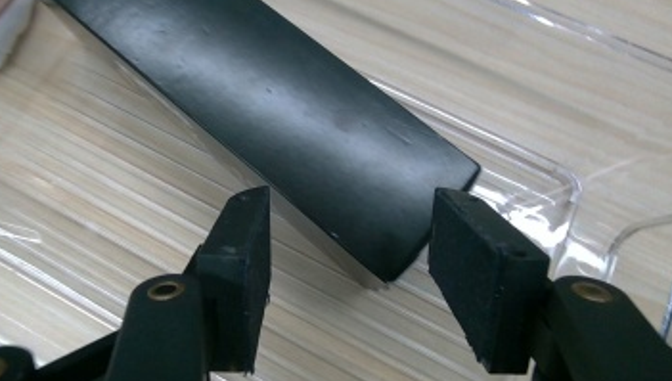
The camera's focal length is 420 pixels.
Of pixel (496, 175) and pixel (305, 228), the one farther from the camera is pixel (496, 175).
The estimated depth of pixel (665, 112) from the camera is 210 mm.
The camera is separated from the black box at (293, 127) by 133 mm.
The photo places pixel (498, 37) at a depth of 217 mm.
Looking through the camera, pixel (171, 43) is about 137 mm away.
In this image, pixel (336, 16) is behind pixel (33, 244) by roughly 40 mm.
